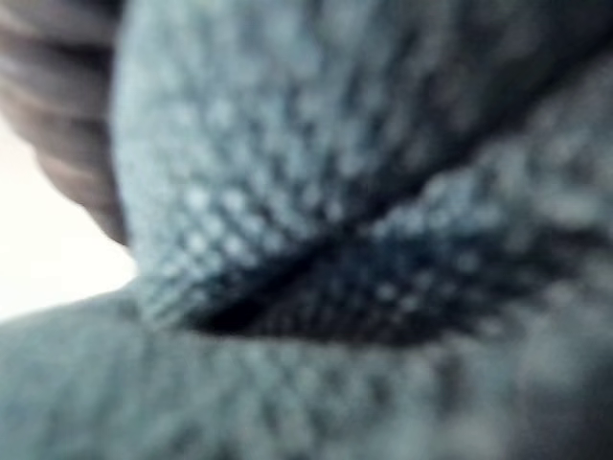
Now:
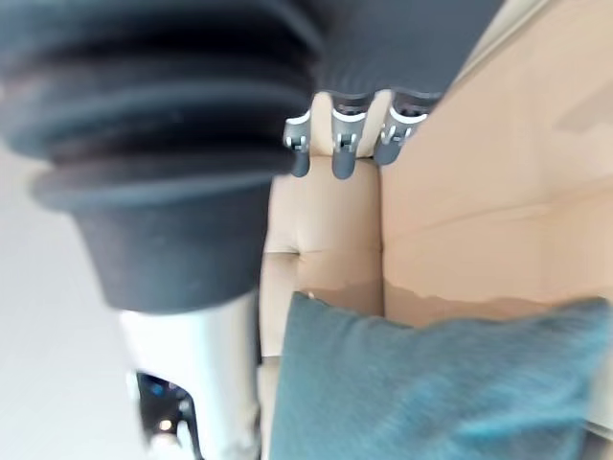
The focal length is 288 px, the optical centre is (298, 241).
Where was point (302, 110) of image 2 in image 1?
moved
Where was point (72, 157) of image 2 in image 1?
moved
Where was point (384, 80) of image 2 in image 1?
moved
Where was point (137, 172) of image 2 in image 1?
moved
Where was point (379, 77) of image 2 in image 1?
moved
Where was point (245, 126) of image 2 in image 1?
moved
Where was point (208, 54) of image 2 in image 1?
moved
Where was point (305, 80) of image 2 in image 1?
moved
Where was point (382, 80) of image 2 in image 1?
moved
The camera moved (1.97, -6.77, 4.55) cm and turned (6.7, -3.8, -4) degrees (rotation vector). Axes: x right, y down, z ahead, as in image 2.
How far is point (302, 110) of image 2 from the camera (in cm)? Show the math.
Same point in image 1: it moved, so can't triangulate
Depth ≈ 6.1 cm
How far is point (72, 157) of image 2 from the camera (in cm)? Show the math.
Same point in image 1: it moved, so can't triangulate
Depth ≈ 5.5 cm
